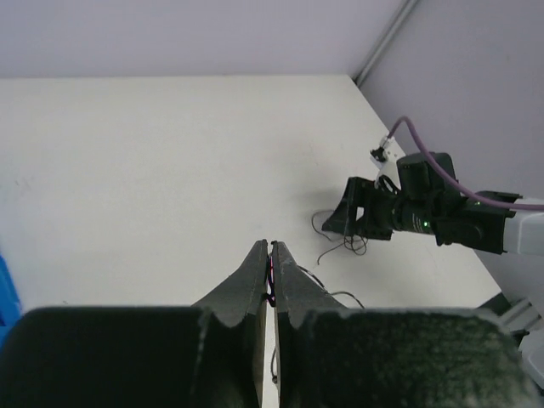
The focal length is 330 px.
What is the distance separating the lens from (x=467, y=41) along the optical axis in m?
0.747

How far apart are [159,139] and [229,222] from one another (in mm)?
212

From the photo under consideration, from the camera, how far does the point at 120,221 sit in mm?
515

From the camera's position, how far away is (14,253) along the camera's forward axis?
448mm

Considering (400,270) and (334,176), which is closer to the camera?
(400,270)

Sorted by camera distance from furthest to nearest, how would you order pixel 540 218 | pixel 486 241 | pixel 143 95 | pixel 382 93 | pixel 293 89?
pixel 382 93 > pixel 293 89 > pixel 143 95 > pixel 486 241 > pixel 540 218

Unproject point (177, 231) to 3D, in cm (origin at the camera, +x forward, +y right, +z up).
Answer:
(53.6, -15.0, -3.6)

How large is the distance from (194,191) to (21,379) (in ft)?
1.873

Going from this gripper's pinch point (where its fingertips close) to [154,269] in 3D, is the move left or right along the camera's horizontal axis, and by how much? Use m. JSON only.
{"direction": "left", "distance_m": 0.171}

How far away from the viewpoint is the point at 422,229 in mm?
472

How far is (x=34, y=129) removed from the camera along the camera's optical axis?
0.554 meters

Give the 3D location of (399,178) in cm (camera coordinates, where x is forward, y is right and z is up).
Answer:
(48.8, 19.0, 4.6)

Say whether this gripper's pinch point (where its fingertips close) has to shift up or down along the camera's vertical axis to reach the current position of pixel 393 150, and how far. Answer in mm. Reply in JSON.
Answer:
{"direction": "up", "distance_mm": 113}

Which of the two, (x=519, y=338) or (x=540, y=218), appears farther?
(x=519, y=338)

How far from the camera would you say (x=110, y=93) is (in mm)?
648

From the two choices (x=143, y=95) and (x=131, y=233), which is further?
(x=143, y=95)

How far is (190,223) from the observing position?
0.552 metres

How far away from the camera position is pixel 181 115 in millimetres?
677

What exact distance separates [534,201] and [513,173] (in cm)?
40.7

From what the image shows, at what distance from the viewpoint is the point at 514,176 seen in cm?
72.9

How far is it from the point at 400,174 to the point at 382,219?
8.7 cm

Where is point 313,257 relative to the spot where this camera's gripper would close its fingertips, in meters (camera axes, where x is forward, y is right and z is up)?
(0.442, 0.078, -0.069)

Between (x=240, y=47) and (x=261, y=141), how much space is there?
0.232 metres

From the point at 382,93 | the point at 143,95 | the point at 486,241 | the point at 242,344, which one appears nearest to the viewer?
the point at 242,344

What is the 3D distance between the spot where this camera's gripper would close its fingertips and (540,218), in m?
0.375

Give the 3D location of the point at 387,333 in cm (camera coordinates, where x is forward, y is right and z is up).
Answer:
(3.1, 1.1, -1.2)

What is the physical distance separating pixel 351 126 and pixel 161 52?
48.1cm
